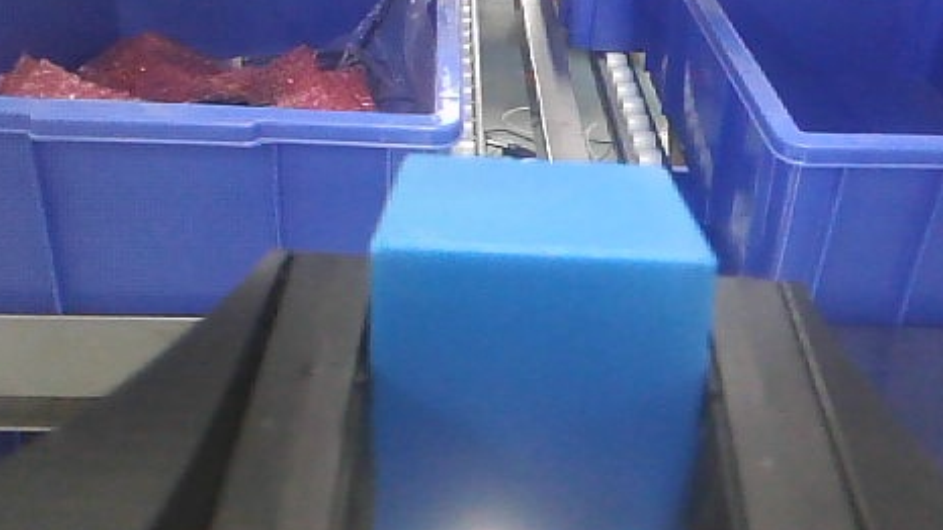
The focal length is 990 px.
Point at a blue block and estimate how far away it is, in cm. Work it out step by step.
Position in the image: (541, 371)
Edge pixels: (374, 351), (707, 361)
Size in the image = sqrt((707 - 374)**2 + (361 - 351)**2) = 333 px
Physical size ~ 3.3 cm
Depth = focal length * physical size / size in the image = 990 * 3.3 / 333 = 9.8 cm
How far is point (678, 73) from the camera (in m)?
0.916
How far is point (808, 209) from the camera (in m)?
0.630
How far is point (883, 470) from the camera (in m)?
0.083
